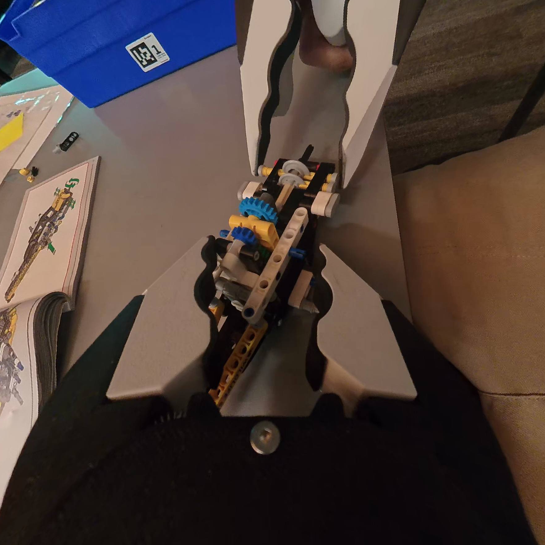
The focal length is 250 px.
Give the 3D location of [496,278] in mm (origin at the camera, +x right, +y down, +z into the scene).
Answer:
(145, 4, 164)

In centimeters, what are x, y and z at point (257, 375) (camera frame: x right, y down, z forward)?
(-1.0, 6.4, 15.7)

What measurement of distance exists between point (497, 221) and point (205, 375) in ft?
0.710

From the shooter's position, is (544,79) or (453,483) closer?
(453,483)

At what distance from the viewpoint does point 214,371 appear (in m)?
0.072

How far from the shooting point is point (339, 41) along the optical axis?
165mm

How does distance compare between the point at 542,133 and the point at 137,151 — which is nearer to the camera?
the point at 542,133

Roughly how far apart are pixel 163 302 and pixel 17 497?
2.10 inches

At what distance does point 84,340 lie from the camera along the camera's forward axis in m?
0.212

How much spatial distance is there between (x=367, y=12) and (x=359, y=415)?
0.179 meters

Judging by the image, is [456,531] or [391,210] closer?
[456,531]

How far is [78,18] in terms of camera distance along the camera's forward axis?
254mm

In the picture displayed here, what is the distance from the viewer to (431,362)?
71mm

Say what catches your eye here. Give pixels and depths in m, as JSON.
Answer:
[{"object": "paper sheet", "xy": [4, 137], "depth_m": 0.422}, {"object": "open instruction booklet", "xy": [36, 243], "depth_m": 0.279}, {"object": "grey table", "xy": [165, 163], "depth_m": 0.258}, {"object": "blue bin", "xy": [117, 35], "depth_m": 0.271}]

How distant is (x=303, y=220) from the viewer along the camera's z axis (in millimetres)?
140

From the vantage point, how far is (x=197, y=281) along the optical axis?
0.323 feet

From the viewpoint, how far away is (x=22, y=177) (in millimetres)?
352

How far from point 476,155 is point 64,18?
1.403 ft
